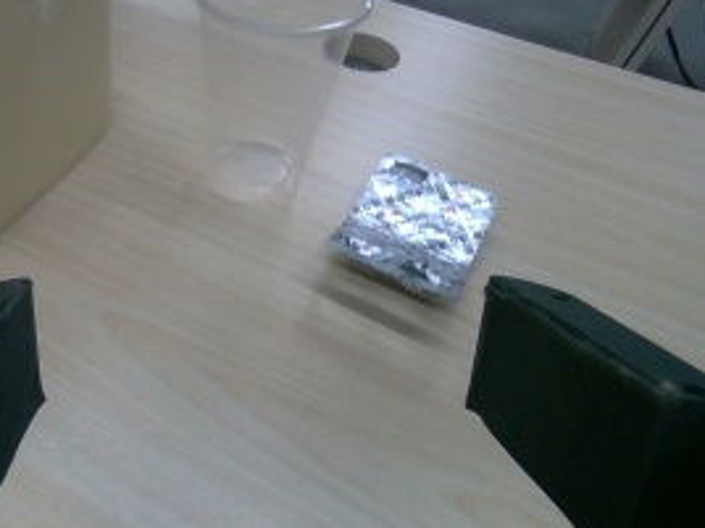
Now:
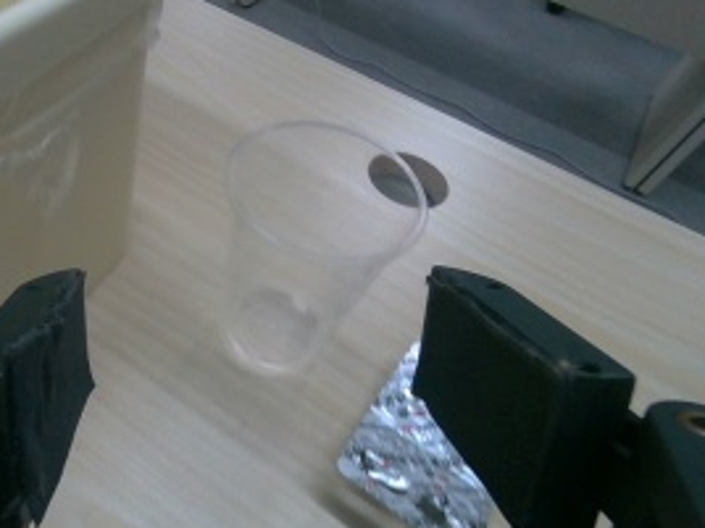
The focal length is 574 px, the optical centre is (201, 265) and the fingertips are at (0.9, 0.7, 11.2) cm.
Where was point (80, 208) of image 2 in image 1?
[67, 51]
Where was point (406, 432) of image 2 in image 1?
[385, 229]
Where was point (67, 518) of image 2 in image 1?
[85, 324]
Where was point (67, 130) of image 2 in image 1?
out of view
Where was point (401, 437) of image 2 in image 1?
[380, 232]
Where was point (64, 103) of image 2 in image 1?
out of view
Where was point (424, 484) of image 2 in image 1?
[405, 257]
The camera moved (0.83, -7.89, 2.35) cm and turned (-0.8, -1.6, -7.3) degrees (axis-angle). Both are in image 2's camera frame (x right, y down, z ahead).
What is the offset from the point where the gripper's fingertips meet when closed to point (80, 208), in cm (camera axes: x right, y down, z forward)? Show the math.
Match in image 1: (67, 51)
Lens distortion: small
Corrected for the turn = (67, 51) rotated by (0.8, 1.6, 7.3) degrees = (112, 29)
Disparity in y = 29 - 208 = -179 px
Pixels from centre = 29 - 265 = -236 px
Depth = (focal length * move down - pixels from centre * move ahead) / disparity = (574 * (-7.89) - (-236) * 2.35) / (-179) = (-4528.86 - (-554.6)) / (-179) = -3974.26 / (-179) = 22.2 cm
Right of the camera = (x - centre x) * depth / focal length = (80 - 201) * 22.2 / 574 = -4.7 cm
Down from the camera = (y - centre y) * depth / focal length = (208 - 265) * 22.2 / 574 = -2.2 cm
From the fingertips = (right, down, depth) - fingertips = (-4.7, -2.2, 22.2) - (0.9, 0.7, 11.2) = (-5.6, -2.9, 11.0) cm
Would the fingertips close on that exact spot? no
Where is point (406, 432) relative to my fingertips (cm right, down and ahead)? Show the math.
Match in image 1: (385, 229)
Lens distortion: small
Corrected for the turn = (385, 229) rotated by (0.8, 1.6, 7.3) degrees = (407, 246)
Disparity in y = 246 - 432 = -186 px
Pixels from centre = 246 - 265 = -19 px
Depth = (focal length * move down - pixels from centre * move ahead) / disparity = (574 * (-7.89) - (-19) * 2.35) / (-186) = (-4528.86 - (-44.65)) / (-186) = -4484.21 / (-186) = 24.1 cm
Right of the camera = (x - centre x) * depth / focal length = (406 - 201) * 24.1 / 574 = 8.6 cm
Down from the camera = (y - centre y) * depth / focal length = (432 - 265) * 24.1 / 574 = 7.0 cm
From the fingertips = (right, down, depth) - fingertips = (8.6, 7.0, 24.1) - (0.9, 0.7, 11.2) = (7.7, 6.3, 12.9) cm
Would the fingertips close on that exact spot? no
